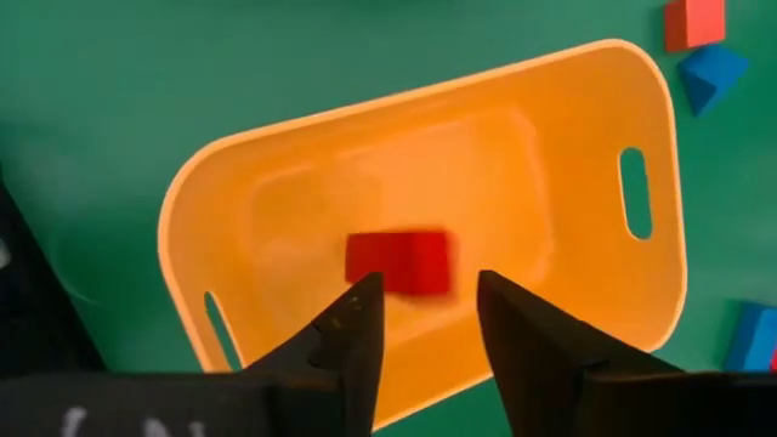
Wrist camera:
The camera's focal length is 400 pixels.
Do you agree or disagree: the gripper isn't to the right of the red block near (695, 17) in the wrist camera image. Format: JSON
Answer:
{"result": "agree"}
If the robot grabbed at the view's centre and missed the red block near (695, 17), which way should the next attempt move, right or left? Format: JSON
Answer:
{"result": "right"}
